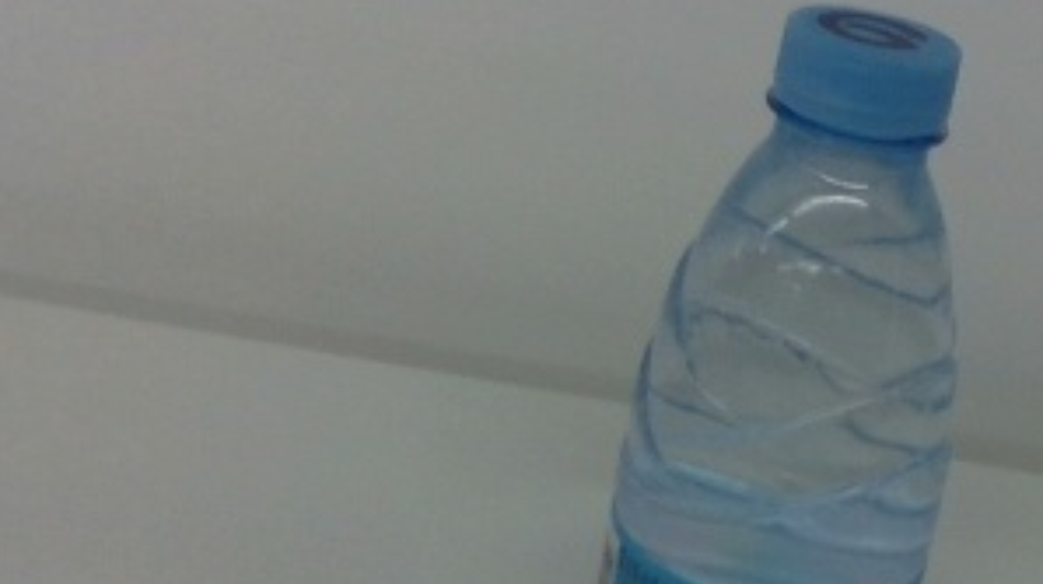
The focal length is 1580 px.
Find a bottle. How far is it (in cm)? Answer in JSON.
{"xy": [785, 456], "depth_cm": 28.6}
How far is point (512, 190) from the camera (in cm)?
51.8
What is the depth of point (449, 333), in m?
0.55
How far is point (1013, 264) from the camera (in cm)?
52.4
